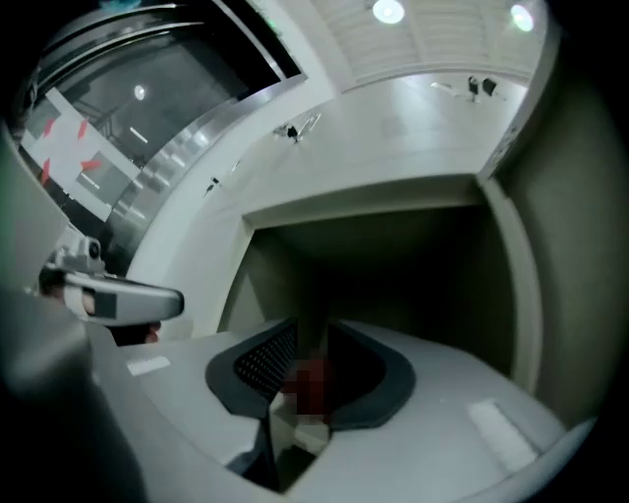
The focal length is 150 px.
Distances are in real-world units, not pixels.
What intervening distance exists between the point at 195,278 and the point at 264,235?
127 mm

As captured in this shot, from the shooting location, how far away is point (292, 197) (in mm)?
145

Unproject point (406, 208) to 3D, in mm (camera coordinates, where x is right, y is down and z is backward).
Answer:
(72, -31, -103)

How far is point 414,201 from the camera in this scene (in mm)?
96

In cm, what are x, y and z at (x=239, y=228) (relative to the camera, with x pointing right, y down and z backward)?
(-9.8, -2.6, -18.2)

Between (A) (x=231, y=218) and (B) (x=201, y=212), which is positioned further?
(B) (x=201, y=212)

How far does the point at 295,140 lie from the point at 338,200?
199 millimetres

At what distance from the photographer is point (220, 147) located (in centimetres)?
44.3

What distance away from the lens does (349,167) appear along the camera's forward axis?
12.5 cm

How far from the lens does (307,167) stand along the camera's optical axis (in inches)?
6.39

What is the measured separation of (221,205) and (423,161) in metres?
0.324

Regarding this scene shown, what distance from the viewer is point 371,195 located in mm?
109

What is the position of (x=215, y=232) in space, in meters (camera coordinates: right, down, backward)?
(-0.158, -0.025, -0.213)

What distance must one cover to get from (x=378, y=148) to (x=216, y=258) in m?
0.220

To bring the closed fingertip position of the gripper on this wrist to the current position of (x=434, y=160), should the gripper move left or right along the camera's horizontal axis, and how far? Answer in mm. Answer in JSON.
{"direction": "right", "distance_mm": 97}

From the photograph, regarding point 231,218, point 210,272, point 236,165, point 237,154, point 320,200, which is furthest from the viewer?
point 237,154

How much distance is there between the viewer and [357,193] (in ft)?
0.370

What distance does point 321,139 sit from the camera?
18.6 cm

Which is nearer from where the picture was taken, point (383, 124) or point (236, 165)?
point (383, 124)

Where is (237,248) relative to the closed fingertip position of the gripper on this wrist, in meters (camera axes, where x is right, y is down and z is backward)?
(-0.090, -0.053, -0.070)

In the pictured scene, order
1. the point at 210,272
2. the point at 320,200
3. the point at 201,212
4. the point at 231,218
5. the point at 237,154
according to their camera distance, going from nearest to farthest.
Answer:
1. the point at 320,200
2. the point at 210,272
3. the point at 231,218
4. the point at 201,212
5. the point at 237,154

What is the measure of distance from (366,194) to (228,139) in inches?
25.56

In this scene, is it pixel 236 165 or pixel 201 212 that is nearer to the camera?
pixel 201 212

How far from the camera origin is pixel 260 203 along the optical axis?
0.174m

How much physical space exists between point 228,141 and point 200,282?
58.6 centimetres

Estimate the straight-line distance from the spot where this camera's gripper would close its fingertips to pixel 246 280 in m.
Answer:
0.141
